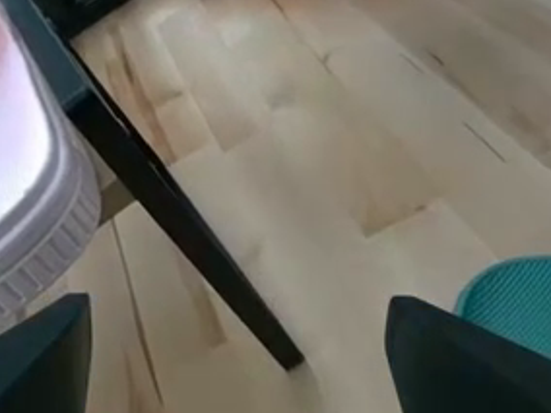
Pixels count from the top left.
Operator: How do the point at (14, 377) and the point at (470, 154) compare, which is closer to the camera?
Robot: the point at (14, 377)
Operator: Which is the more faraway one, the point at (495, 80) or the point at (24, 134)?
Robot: the point at (495, 80)
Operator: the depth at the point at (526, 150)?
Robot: approximately 33.3 centimeters
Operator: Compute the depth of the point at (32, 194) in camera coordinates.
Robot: approximately 15.3 centimeters
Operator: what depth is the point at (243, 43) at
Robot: approximately 50.3 centimeters
